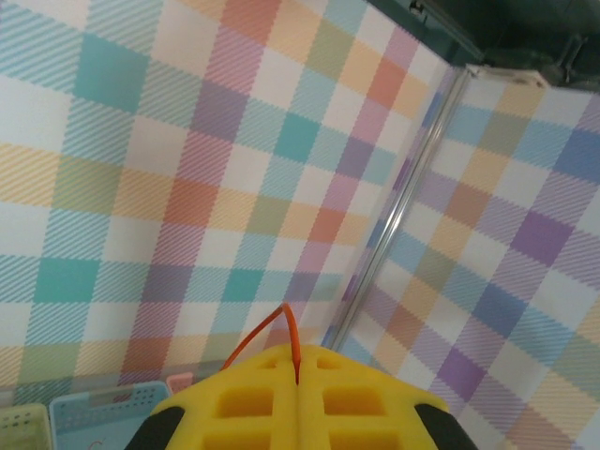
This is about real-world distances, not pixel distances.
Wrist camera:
The estimated distance from the point at 144,414 to the point at 362,277 is 0.636 metres.
The estimated distance from the point at 109,404 to the point at 48,246 is 0.342 metres.
The estimated distance from the point at 343,177 to the point at 483,269 is 0.378 metres.
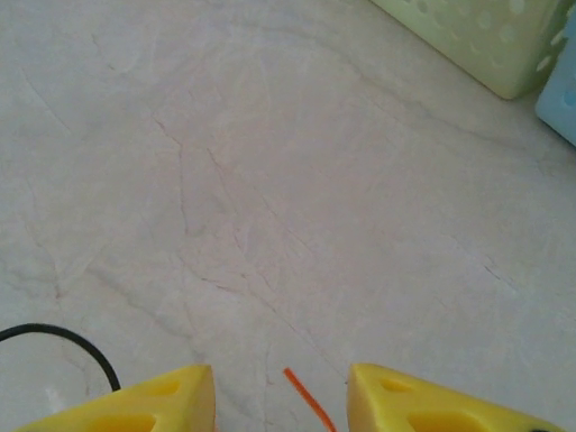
The estimated distance from the point at 10,250 to the point at 64,1 is 0.229 metres.
The estimated distance from the point at 109,102 to the point at 483,209 is 0.226 metres.
The estimated distance from the point at 26,118 to the point at 231,181 is 0.149 metres.
